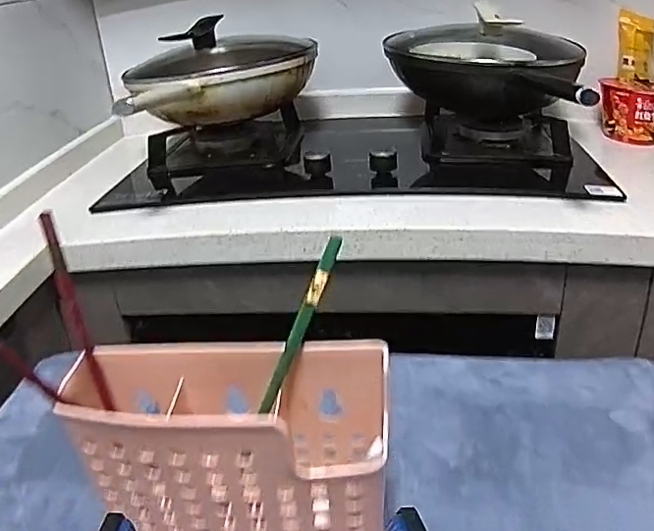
[request] What's the range from the camera to point (524, 48)?
a. 42.1 cm
b. 91.0 cm
[reply] b
[request] Are the camera and point (593, 270) separated by more than 200 cm?
a. Yes
b. No
[reply] b
[request] How far are point (543, 59) and point (524, 48) from each other?
a. 3.5 cm
b. 6.9 cm
[reply] b
[request] What's the z-distance of point (193, 527) from the camera?
a. 34.0 cm
b. 13.7 cm
c. 21.6 cm
[reply] a
[request] Say the depth of point (543, 59).
a. 262.0 cm
b. 149.5 cm
c. 459.1 cm
d. 85.3 cm
[reply] d
[request] Point (476, 132) from point (593, 270), distance?
a. 32.2 cm
b. 13.1 cm
c. 20.5 cm
d. 8.3 cm
[reply] a
[request] What is the true 3D distance from point (193, 527) to point (432, 392)?
a. 16.2 cm
b. 25.6 cm
[reply] b
[request] Given 60 cm, is point (476, 132) nearer the camera than that?
a. Yes
b. No
[reply] b
